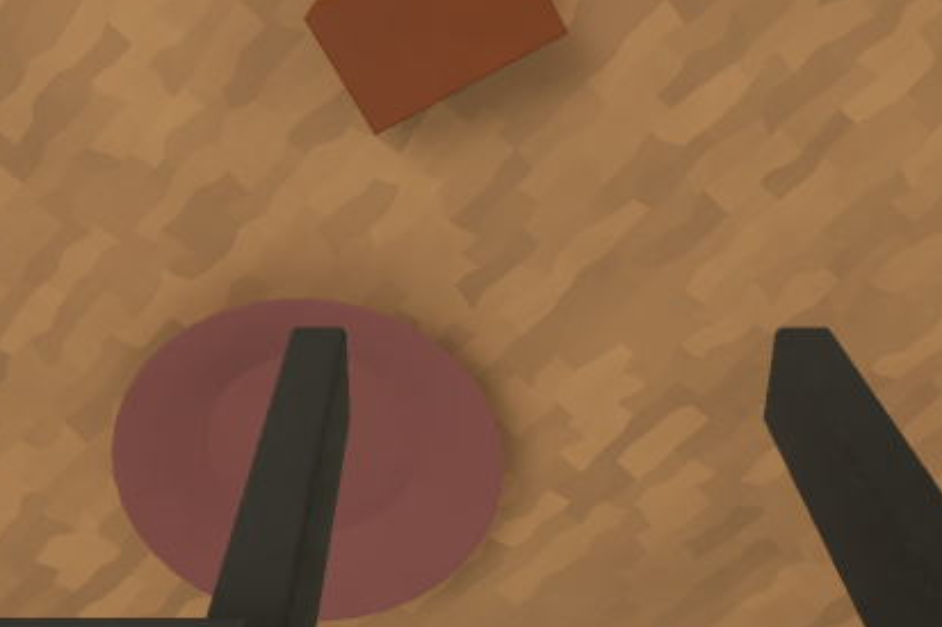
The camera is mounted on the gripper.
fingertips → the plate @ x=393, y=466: 367 mm
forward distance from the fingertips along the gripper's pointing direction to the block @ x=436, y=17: 253 mm
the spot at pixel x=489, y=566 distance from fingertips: 410 mm
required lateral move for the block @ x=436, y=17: left
